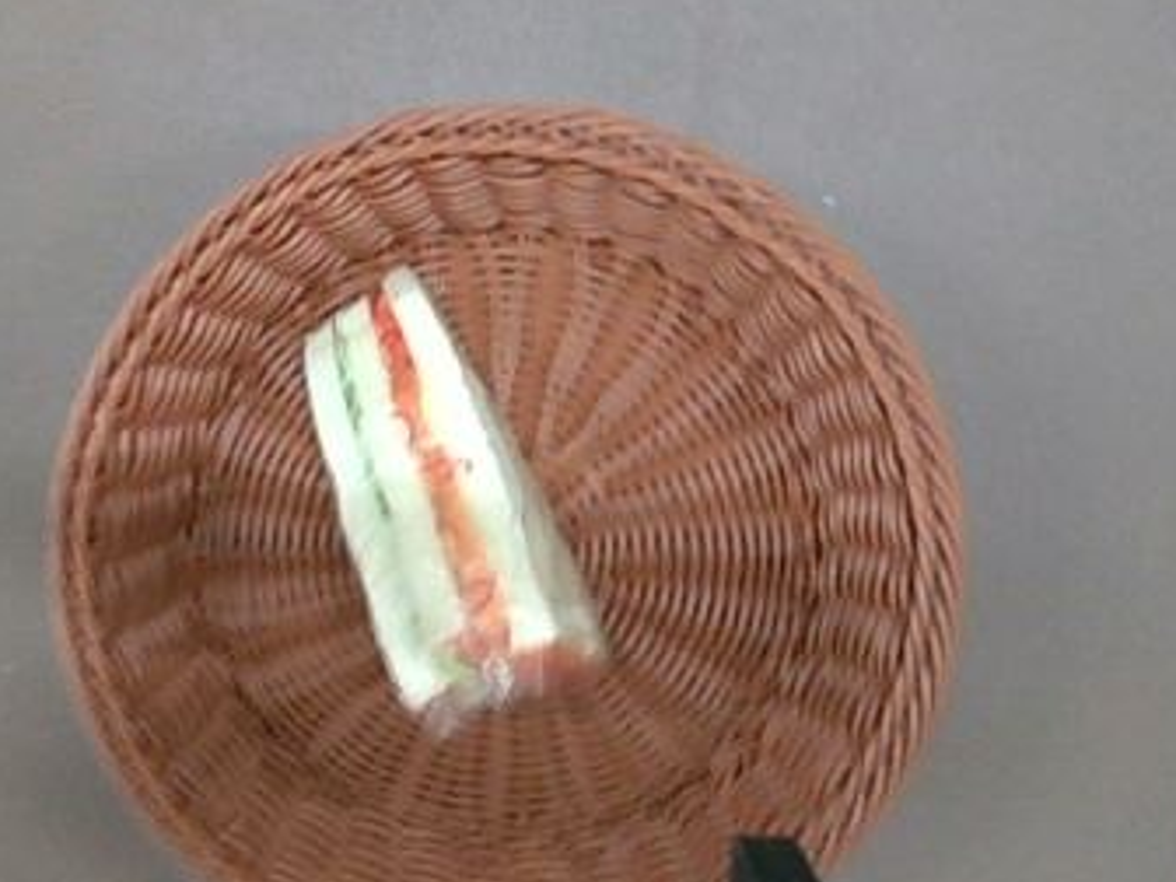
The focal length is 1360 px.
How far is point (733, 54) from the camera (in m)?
0.470
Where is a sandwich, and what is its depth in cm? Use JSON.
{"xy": [439, 502], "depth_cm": 38.9}
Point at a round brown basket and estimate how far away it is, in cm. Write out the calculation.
Position in the image: (764, 561)
Edge pixels: (193, 865), (824, 234)
Apparent span = sqrt((824 - 193)^2 + (865 - 234)^2) = 892 px
Physical span ≈ 29.0 cm
Distance = focal length * physical span / apparent span = 1360 * 29.0 / 892 = 44.2 cm
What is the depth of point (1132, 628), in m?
0.483
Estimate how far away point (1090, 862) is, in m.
0.493
